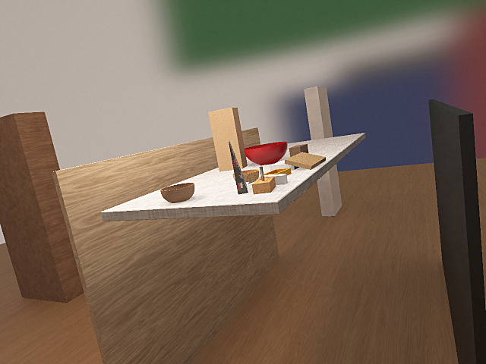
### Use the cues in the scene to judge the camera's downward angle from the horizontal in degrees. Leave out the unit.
9

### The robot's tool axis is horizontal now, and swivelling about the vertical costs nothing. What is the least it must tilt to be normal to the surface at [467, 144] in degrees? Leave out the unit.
0

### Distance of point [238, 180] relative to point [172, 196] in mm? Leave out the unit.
180

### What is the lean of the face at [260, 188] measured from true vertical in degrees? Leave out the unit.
0

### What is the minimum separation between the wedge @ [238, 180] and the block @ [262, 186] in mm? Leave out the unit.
20

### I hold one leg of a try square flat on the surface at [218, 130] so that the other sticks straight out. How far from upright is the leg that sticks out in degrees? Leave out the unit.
90

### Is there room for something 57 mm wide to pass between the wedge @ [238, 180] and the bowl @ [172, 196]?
Yes.

